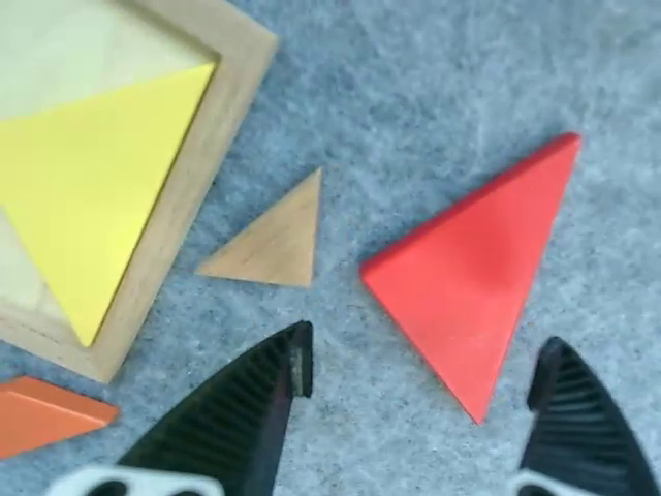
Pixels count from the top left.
<question>Camera distance of point <370, 211>?
[A] 27 cm [B] 13 cm [C] 6 cm</question>
<answer>B</answer>
<question>Camera distance of point <514, 383>?
[A] 16 cm [B] 10 cm</question>
<answer>A</answer>
<question>Camera distance of the red triangle seen at <469, 279>?
[A] 27 cm [B] 13 cm</question>
<answer>B</answer>
<question>Camera distance of the wooden triangle seen at <275, 245>?
[A] 13 cm [B] 6 cm [C] 21 cm [D] 9 cm</question>
<answer>A</answer>
<question>Camera distance of point <580, 439>?
[A] 2 cm [B] 4 cm [C] 1 cm [D] 8 cm</question>
<answer>D</answer>
